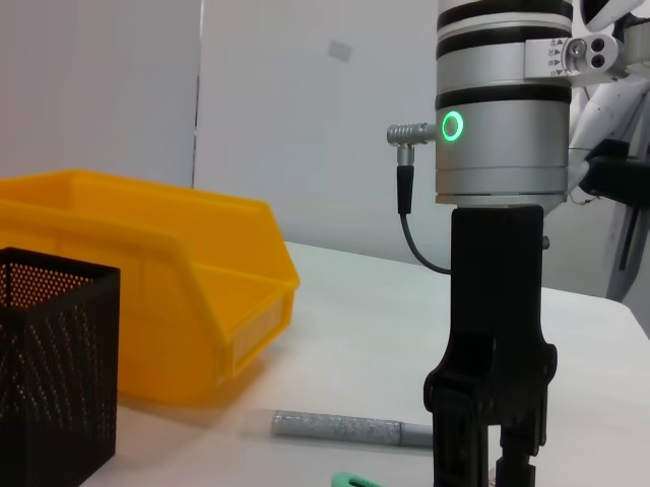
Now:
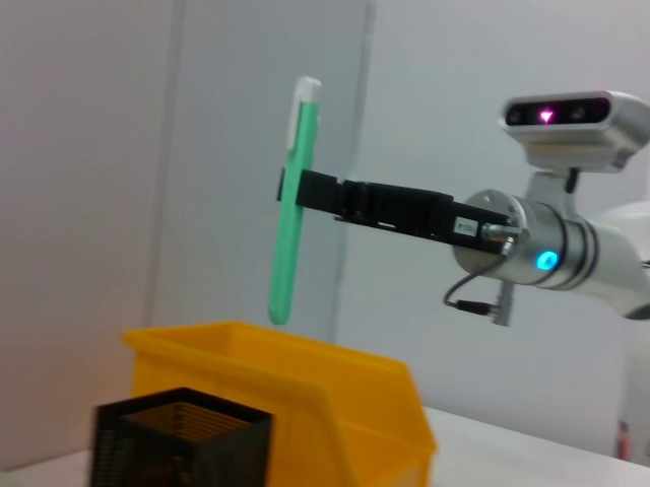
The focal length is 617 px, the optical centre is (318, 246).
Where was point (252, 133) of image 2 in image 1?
out of view
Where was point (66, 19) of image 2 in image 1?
out of view
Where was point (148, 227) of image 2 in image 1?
out of view
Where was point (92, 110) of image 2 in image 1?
out of view
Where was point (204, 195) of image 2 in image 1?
[14, 20]
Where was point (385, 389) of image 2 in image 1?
[244, 230]
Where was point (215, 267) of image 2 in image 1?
[41, 108]
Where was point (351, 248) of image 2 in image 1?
[202, 82]
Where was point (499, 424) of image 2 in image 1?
[357, 252]
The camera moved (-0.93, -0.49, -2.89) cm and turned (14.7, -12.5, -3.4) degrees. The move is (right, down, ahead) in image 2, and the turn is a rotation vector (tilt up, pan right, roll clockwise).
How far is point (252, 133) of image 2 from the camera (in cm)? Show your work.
Match in image 1: out of view, so can't triangulate
Depth by eye ≈ 70.6 cm
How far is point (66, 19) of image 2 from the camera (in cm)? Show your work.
Match in image 1: out of view, so can't triangulate
Depth by eye ≈ 48.4 cm
